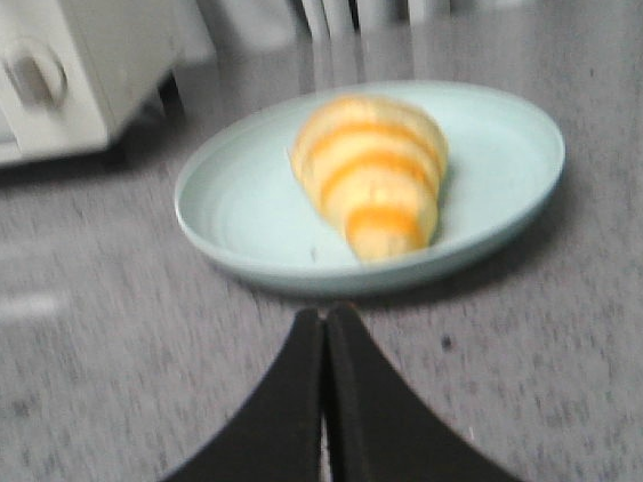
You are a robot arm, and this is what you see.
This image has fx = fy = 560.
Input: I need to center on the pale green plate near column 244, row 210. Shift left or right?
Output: Left
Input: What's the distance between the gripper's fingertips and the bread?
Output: Approx. 160 mm
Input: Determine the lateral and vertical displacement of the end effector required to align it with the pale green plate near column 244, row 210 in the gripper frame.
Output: Left by 45 mm, down by 48 mm
